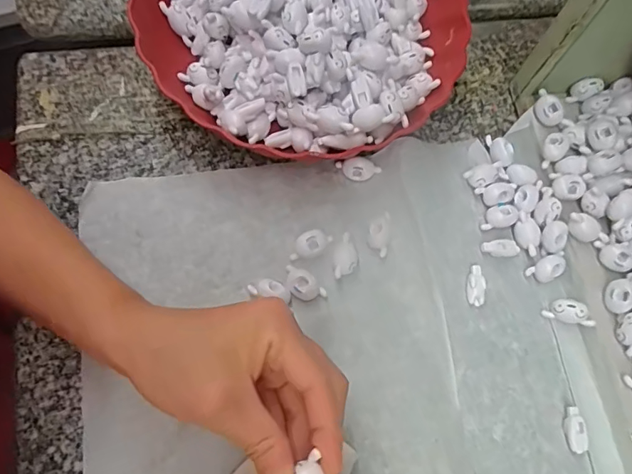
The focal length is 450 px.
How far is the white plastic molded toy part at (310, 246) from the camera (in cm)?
32.9
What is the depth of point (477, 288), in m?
0.332
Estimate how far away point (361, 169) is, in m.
0.342
